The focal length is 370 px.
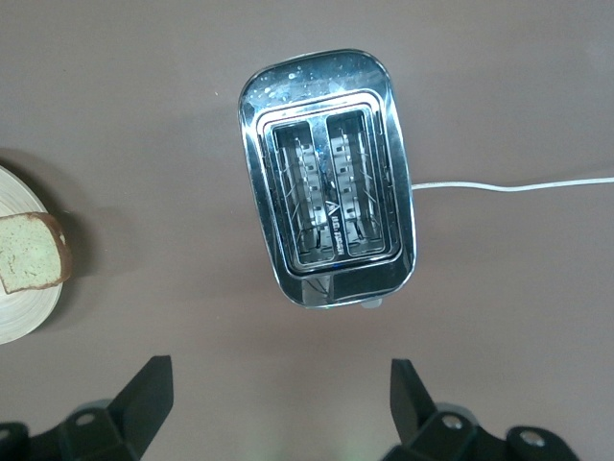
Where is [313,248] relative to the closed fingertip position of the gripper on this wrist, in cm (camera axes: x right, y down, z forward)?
(1.5, -4.3, 22.3)

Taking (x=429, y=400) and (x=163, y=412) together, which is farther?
(x=163, y=412)

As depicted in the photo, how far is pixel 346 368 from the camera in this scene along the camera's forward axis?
2.022 feet

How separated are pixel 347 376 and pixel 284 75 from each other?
48.3 centimetres

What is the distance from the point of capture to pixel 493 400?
0.624 m

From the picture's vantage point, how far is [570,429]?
0.633 meters

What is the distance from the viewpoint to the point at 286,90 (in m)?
0.342

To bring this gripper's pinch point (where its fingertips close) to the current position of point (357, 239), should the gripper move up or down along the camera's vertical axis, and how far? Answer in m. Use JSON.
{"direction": "up", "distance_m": 0.052}

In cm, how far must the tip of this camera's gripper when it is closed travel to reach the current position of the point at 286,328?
45.0

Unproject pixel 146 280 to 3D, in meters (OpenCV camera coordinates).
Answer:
(-0.260, 0.078, 0.589)

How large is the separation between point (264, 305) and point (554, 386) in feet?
1.651

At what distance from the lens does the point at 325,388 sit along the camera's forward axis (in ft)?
2.053

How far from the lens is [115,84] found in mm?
521

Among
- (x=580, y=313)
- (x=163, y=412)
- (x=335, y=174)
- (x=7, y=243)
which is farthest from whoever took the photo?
(x=580, y=313)

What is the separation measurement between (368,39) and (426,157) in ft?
0.592

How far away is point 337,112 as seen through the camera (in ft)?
1.135

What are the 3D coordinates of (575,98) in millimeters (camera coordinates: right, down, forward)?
(369, -185, 510)

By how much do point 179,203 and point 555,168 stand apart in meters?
0.555

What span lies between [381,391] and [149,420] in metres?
0.565

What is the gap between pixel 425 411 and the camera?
0.372 feet

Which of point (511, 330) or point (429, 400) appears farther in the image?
point (511, 330)

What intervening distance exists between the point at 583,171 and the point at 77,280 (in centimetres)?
79.1

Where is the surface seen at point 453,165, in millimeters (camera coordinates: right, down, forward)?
(208, -96, 536)

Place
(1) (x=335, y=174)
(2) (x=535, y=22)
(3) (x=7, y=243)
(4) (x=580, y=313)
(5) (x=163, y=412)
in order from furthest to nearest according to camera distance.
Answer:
(4) (x=580, y=313) > (3) (x=7, y=243) > (2) (x=535, y=22) > (1) (x=335, y=174) > (5) (x=163, y=412)

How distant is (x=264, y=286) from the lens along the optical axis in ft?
1.923

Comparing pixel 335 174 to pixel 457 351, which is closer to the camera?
pixel 335 174

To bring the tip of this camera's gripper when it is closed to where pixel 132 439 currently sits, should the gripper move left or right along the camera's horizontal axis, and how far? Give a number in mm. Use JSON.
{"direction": "left", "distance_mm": 46}
